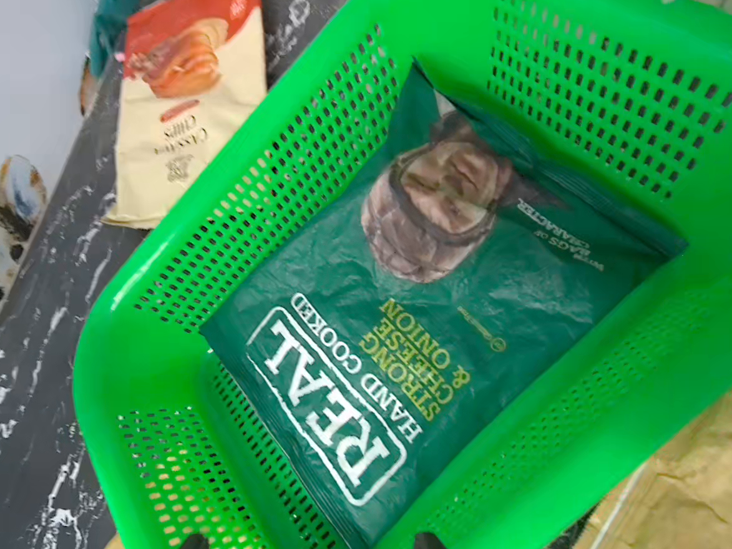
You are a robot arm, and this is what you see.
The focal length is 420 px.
Q1. Which is more close to camera, the dark green bag or the green basket?
A1. The green basket

Q2. Quick one: is the dark green bag under 8.5 cm wide? Answer yes or no.
A2. No

Q3. How long do you think the dark green bag is, in centimeters?
A3. 25.2 cm

